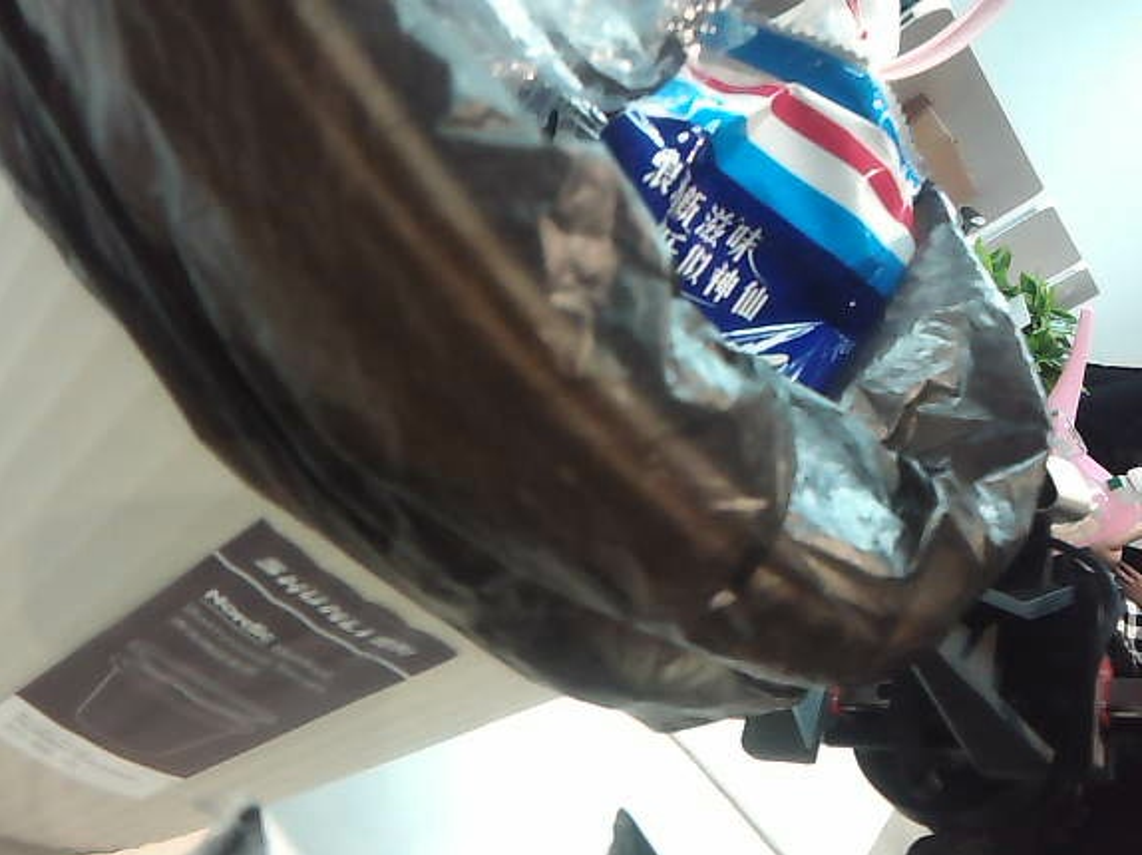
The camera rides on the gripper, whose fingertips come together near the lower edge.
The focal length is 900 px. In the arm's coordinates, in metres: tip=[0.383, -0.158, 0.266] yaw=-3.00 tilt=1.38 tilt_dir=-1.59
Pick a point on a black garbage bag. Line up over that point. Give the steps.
Black garbage bag: at (396, 297)
Going straight down, the gripper lands: below the picture
Offset right in the picture ≈ -0.031 m
Offset up in the picture ≈ 0.039 m
Picture right, in the arm's axes = (cos(yaw), sin(yaw)) = (cos(-3.00), sin(-3.00)) = (-0.990, -0.141)
Picture up, in the arm's axes = (-sin(yaw), cos(yaw)) = (0.141, -0.990)
Move = offset right * picture right + offset up * picture up = -0.031 * (-0.990, -0.141) + 0.039 * (0.141, -0.990) = (0.036, -0.034) m
Target = tip + move = (0.383, -0.158) + (0.036, -0.034) = (0.419, -0.192) m
Length of the move = sqrt(0.036^2 + (-0.034)^2) = 0.050 m
Lined up before the move (within 0.02 m)? 0.050 >= 0.02, so no
